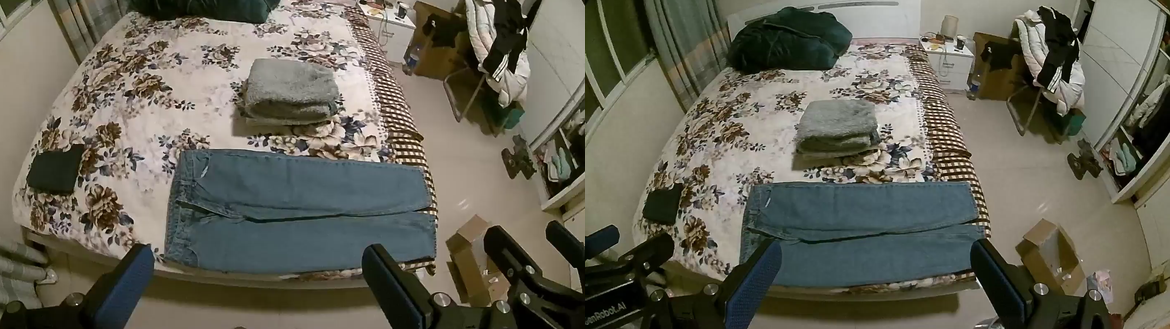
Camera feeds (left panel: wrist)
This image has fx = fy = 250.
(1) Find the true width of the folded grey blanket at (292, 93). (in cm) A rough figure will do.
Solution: Roughly 31 cm
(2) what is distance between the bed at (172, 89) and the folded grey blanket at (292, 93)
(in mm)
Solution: Roughly 538 mm
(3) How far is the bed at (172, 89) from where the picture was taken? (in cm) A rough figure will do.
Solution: Roughly 99 cm
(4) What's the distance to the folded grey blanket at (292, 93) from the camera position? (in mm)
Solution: Roughly 750 mm
